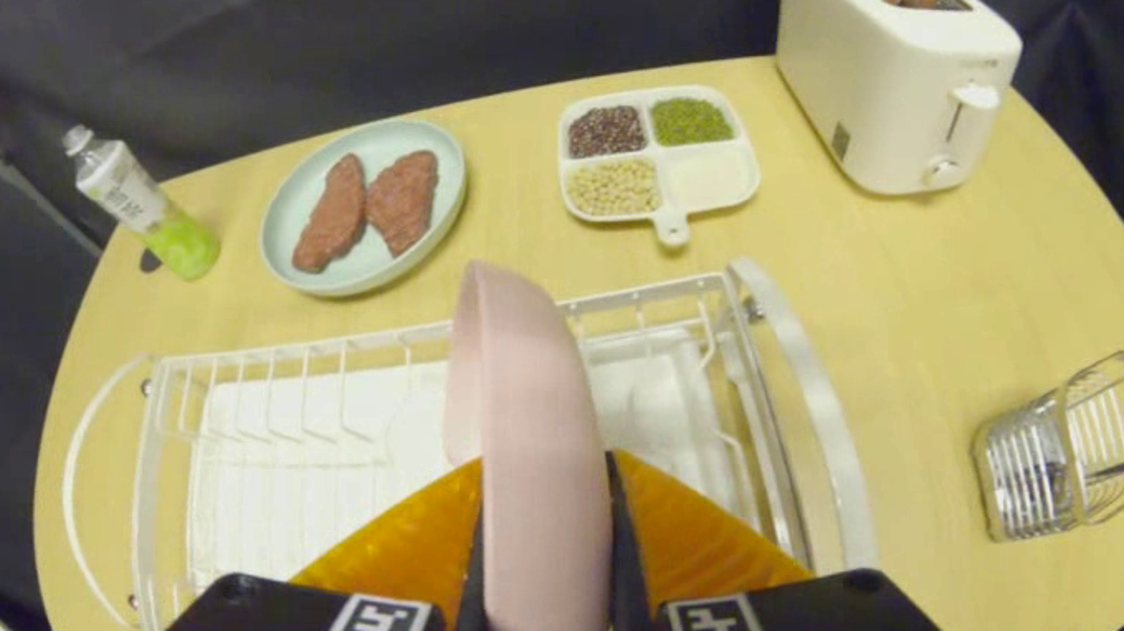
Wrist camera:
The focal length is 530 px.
Input: Work out which of the white dish rack and the white toaster is closer to the camera.
[A] the white dish rack
[B] the white toaster
Output: B
Input: Would you mind estimating how wide the small tray at [704, 170] is?
[A] 8.3 cm
[B] 4.1 cm
[C] 2.0 cm
[D] 16.7 cm
Output: D
Input: I want to know how far the green bottle is from the camera.
[A] 65.0 cm
[B] 8.8 cm
[C] 17.2 cm
[D] 33.4 cm
Output: D
